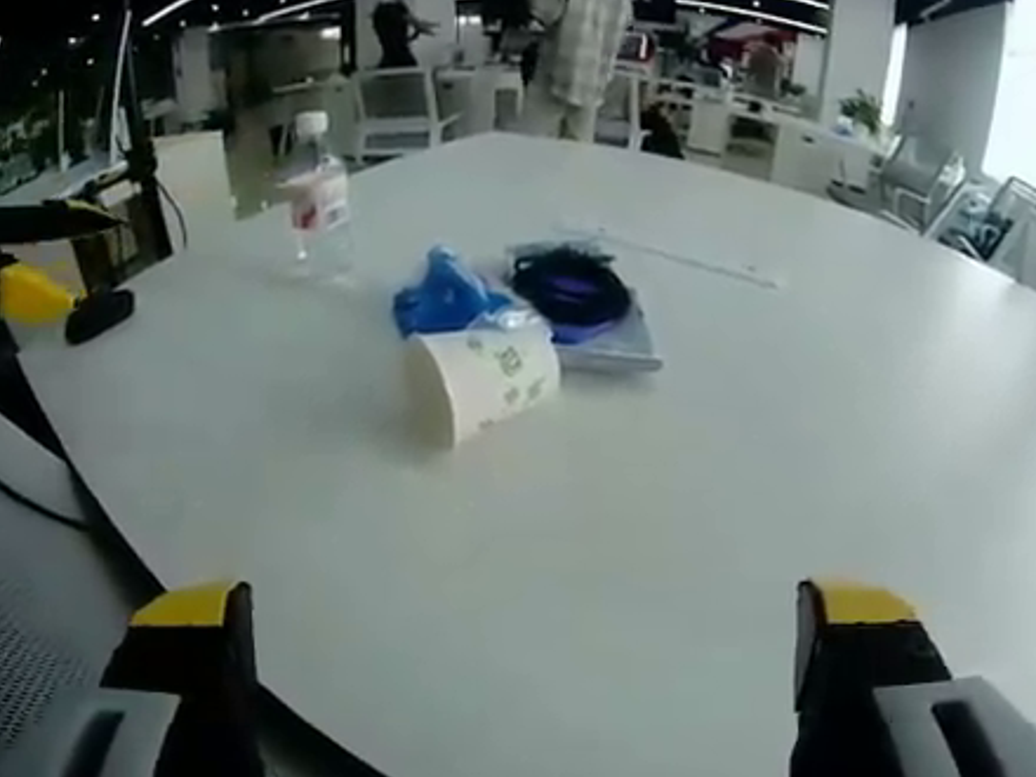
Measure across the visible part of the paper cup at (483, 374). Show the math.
Actual size ≈ 5.9 cm
Edges: (479, 329), (488, 425)
Apparent size = √((488 − 479)² + (425 − 329)²) = 96 px
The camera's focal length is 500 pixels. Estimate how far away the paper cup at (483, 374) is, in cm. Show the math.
Depth = focal length × actual size ÷ apparent size = 500 × 5.9 ÷ 96 = 30.7 cm
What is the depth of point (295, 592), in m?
0.22
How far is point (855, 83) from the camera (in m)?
3.59
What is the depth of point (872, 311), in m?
0.49
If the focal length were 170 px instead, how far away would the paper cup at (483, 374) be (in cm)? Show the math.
Depth = focal length × actual size ÷ apparent size = 170 × 5.9 ÷ 96 = 10.4 cm
